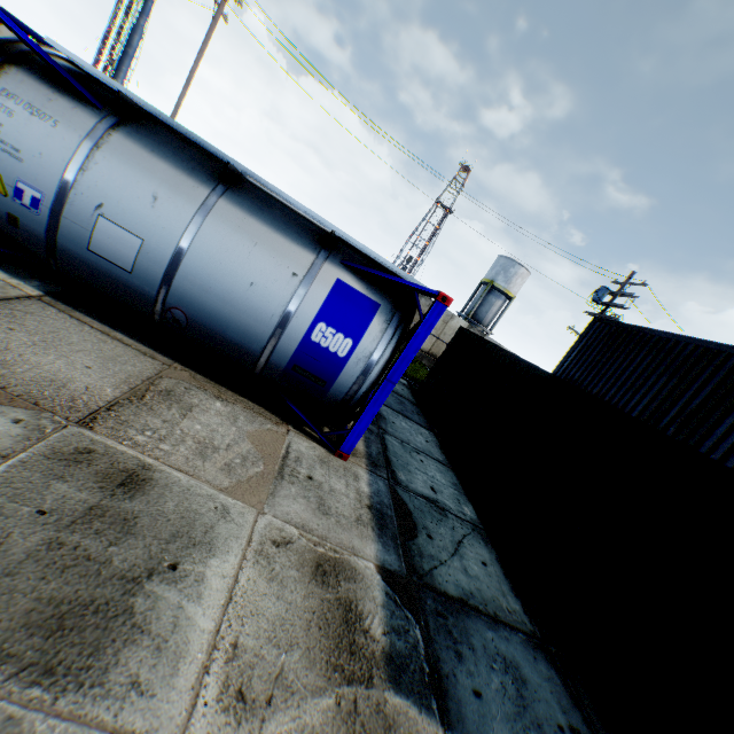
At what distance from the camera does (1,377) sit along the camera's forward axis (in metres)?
3.49

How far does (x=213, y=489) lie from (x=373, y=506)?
230 cm

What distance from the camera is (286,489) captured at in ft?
14.5

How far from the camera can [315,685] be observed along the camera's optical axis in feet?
8.67

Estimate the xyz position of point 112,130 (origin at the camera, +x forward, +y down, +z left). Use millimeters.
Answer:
(4715, -3043, 3264)

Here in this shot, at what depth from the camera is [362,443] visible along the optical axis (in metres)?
6.93

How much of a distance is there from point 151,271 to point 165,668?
14.8 ft

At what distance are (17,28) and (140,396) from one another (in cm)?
454

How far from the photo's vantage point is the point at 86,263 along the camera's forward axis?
502 centimetres

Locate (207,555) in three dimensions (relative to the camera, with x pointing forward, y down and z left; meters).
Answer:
(3.06, 1.57, 1.33)

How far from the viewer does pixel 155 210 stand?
4.80 meters

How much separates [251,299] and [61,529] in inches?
132

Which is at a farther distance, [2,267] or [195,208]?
[2,267]

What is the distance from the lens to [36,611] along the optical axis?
2133 millimetres

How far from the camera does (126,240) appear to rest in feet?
15.9

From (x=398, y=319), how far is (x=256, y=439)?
2.67 meters

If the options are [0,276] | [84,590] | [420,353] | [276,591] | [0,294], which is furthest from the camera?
[420,353]

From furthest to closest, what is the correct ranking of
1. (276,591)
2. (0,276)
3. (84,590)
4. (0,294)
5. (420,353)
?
(420,353) > (0,276) > (0,294) > (276,591) > (84,590)

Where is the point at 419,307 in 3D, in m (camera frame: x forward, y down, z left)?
(5.37, -0.86, -0.76)

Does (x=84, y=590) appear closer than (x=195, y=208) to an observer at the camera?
Yes

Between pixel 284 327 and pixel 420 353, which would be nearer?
pixel 284 327

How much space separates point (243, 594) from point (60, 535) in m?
1.38

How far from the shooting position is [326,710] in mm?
2535
